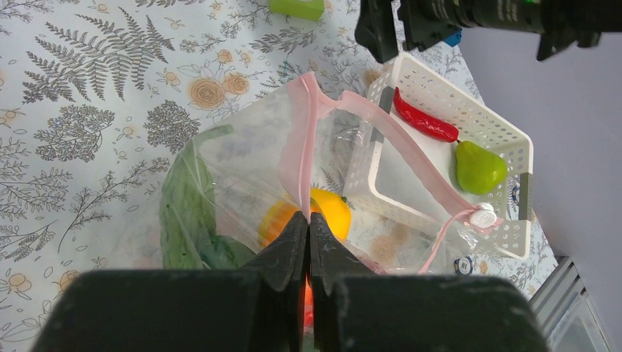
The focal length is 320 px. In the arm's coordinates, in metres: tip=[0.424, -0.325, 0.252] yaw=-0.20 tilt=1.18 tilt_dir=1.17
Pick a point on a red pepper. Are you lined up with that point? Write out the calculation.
Red pepper: pixel (425, 121)
Spot straight below the gripper: (217, 243)
Gap right in the picture ≈ 0.302 m
Gap up in the picture ≈ 0.198 m
Picture right, in the arm's axes = (cos(yaw), sin(yaw)) = (cos(-0.20), sin(-0.20)) = (0.980, -0.199)
Picture up, in the arm's axes = (-sin(yaw), cos(yaw)) = (0.199, 0.980)
Move = gap right · picture right + gap up · picture up = 0.302 · (0.980, -0.199) + 0.198 · (0.199, 0.980) = (0.335, 0.134) m
New position = tip + move = (0.424, -0.325) + (0.335, 0.134) = (0.759, -0.191) m
Length of the move = √(0.335² + 0.134²) = 0.361 m
Lined up (within 0.02 m)? 0.361 ≥ 0.02, so no
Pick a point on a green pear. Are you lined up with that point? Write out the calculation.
Green pear: pixel (479, 169)
Spot straight below the gripper: (217, 243)
Gap right in the picture ≈ 0.389 m
Gap up in the picture ≈ 0.125 m
Picture right, in the arm's axes = (cos(yaw), sin(yaw)) = (cos(-0.20), sin(-0.20)) = (0.980, -0.199)
Picture up, in the arm's axes = (-sin(yaw), cos(yaw)) = (0.199, 0.980)
Move = gap right · picture right + gap up · picture up = 0.389 · (0.980, -0.199) + 0.125 · (0.199, 0.980) = (0.406, 0.045) m
New position = tip + move = (0.424, -0.325) + (0.406, 0.045) = (0.830, -0.280) m
Length of the move = √(0.406² + 0.045²) = 0.408 m
Lined up (within 0.02 m)? 0.408 ≥ 0.02, so no
